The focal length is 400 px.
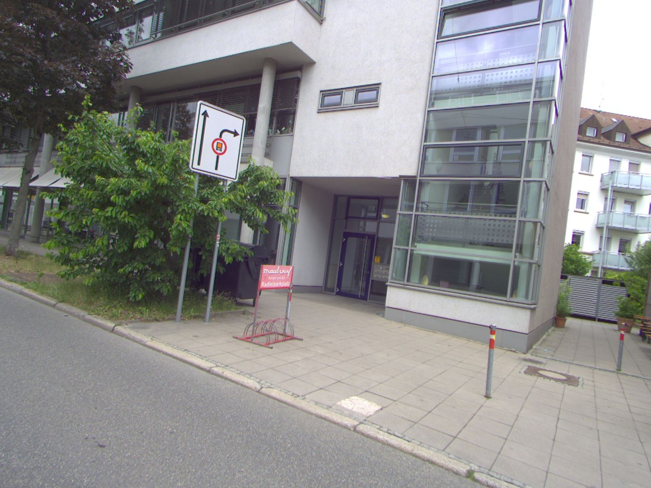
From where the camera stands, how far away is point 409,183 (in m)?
10.8

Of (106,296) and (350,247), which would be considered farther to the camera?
(350,247)

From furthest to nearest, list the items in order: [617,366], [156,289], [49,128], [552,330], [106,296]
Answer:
[49,128] > [552,330] > [617,366] > [106,296] > [156,289]

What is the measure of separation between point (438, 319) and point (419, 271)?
180cm

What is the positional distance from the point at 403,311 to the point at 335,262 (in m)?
5.66

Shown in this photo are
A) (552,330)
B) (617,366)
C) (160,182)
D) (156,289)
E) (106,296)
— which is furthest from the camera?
(552,330)

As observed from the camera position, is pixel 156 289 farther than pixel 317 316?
No

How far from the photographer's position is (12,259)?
12.1 metres

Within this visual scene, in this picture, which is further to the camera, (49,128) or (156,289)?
(49,128)

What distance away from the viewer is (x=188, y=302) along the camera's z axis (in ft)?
27.6

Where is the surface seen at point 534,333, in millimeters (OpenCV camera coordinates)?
(4930, 2039, 9344)

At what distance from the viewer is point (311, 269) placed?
14.1 meters

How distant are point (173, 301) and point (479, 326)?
6734 millimetres

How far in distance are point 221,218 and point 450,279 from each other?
30.2ft

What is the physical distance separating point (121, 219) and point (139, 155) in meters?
1.18

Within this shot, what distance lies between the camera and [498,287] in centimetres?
1144

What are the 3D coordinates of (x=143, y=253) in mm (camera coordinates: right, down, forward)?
(-3353, 172, 7497)

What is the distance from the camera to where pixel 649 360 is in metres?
9.67

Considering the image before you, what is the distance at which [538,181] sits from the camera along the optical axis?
8.79 meters

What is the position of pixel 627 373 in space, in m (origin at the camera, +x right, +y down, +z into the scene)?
(6.03, 2.49, 7.82)

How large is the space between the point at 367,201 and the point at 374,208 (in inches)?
14.2

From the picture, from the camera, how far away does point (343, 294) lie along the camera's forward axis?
14290mm

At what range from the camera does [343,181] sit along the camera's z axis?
12333 millimetres
